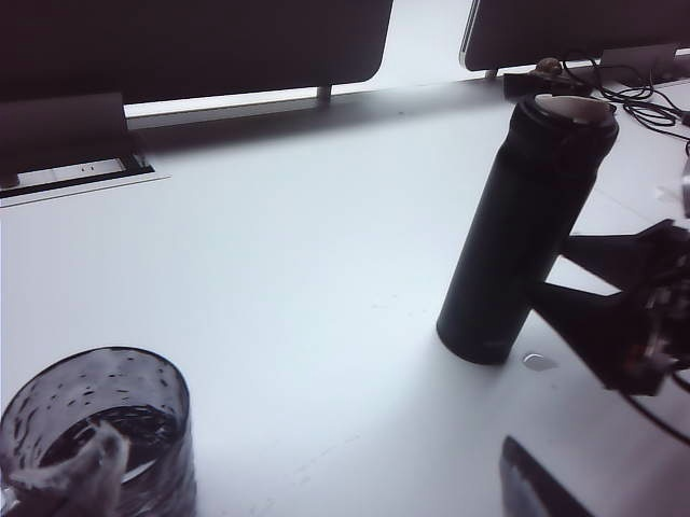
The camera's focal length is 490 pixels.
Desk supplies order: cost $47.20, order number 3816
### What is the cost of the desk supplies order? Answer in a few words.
$47.20

### Give the depth of the thermos at x=528, y=226 relative to the camera. (Unit: inches)
12.8

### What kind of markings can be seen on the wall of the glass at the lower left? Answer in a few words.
Dark spots and streaks

### Looking from the camera, how much further away is the surface at x=401, y=30 than the cup at x=98, y=432 (inches)?
24.2

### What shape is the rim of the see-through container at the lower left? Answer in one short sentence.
The rim is round.

### From the camera, how far is the surface at x=10, y=82 (inches)?
20.7

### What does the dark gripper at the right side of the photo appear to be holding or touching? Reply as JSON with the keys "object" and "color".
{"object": "thermos", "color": "black"}

